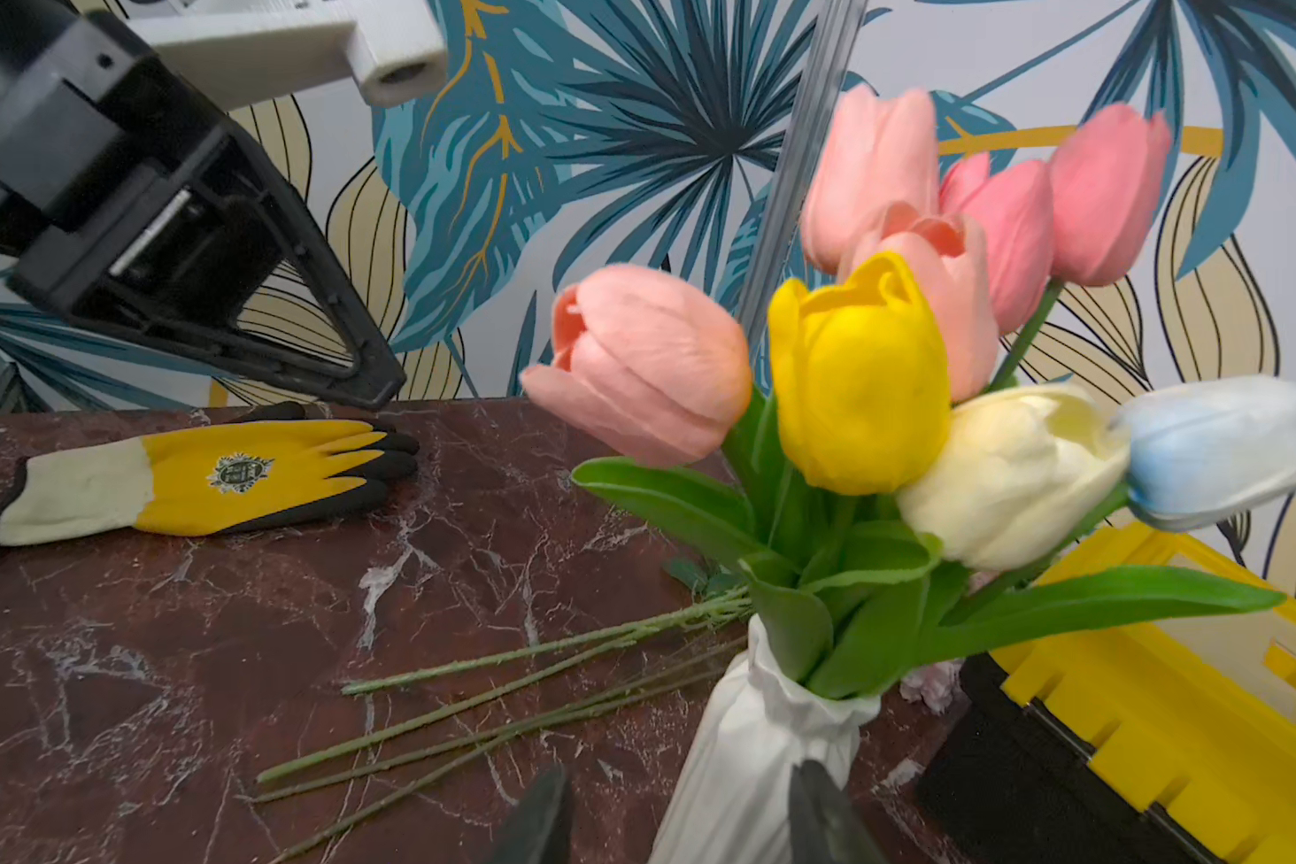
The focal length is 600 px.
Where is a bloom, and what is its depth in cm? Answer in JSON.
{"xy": [648, 375], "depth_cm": 10.8}
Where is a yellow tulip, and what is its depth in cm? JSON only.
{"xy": [854, 335], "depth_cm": 10.1}
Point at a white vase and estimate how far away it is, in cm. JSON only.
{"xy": [719, 862], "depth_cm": 24.9}
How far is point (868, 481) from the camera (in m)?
0.117
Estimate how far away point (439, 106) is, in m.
0.535
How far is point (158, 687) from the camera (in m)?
0.330
